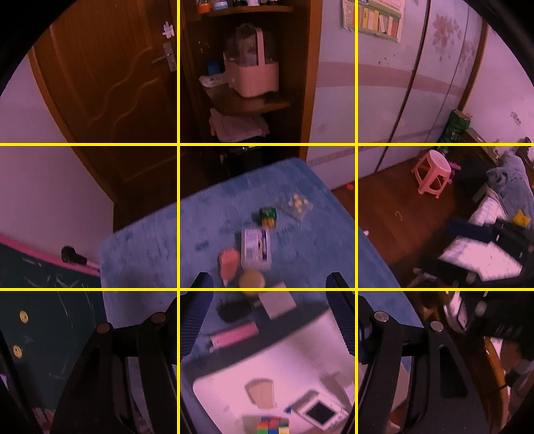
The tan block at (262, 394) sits 26.8 centimeters from the camera.
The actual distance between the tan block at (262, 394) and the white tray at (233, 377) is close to 6.5 centimeters.
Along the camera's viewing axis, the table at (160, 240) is 45.3 centimeters out.
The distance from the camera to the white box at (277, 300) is 35.5 centimeters.
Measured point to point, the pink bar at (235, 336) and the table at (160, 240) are 28.8 centimeters apart.
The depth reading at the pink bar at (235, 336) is 33.1 centimeters.
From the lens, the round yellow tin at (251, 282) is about 38.8 centimeters away.
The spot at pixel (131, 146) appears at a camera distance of 105.2 centimeters.
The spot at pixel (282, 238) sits 45.1 centimeters from the camera.
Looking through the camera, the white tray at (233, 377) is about 30.2 centimeters away.
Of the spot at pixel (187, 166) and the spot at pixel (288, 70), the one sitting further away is the spot at pixel (187, 166).
